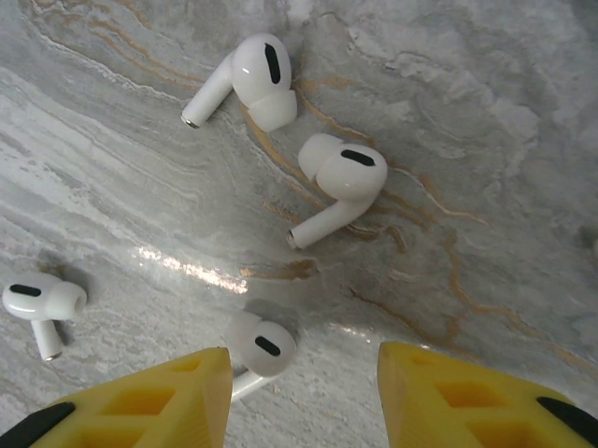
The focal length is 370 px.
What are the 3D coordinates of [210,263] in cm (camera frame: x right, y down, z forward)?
(-2.8, 1.2, 11.3)

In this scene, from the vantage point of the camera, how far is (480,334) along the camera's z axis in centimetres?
10.2

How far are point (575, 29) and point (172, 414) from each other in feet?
0.38

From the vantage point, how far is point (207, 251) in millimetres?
113

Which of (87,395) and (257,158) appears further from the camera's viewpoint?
(257,158)

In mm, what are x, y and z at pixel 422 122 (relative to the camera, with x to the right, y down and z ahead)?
(31, -26, 93)

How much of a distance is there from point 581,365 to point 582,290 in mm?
22

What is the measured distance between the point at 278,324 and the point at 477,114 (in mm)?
81

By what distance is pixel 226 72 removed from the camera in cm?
9.3

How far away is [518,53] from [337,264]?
69 millimetres

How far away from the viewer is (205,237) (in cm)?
11.2

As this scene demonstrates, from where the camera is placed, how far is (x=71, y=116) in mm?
111

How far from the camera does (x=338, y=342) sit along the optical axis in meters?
0.11

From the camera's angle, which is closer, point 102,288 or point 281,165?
point 281,165

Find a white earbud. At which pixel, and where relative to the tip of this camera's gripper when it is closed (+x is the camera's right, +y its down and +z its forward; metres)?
(263, 344), offset (-0.012, -0.001, 0.009)

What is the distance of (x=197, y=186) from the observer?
10.8cm

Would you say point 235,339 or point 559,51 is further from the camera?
point 235,339

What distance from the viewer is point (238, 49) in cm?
8.5
